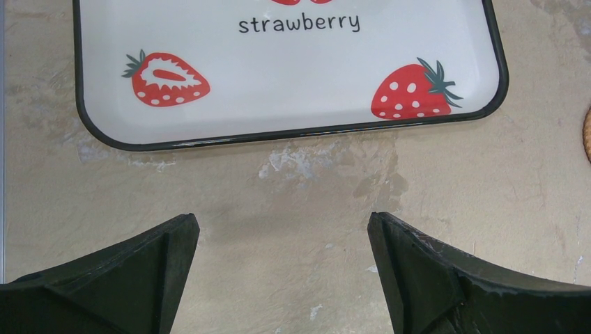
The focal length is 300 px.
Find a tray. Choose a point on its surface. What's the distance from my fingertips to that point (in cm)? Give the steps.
Where the fingertips would meet: at (284, 220), depth ≈ 14.8 cm
Tray: at (205, 72), depth ≈ 24.5 cm
Forward = object depth - fingertip depth = 24.5 - 14.8 = 9.7 cm
Right of the fingertips ≈ -7.0 cm
Down from the fingertips ≈ -10.5 cm
Distance = √(forward² + right² + down²) = √(9.7² + (-7.0)² + (-10.5)²) = 15.9 cm
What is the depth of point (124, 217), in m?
0.23
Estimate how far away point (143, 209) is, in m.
0.23
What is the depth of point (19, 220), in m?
0.22
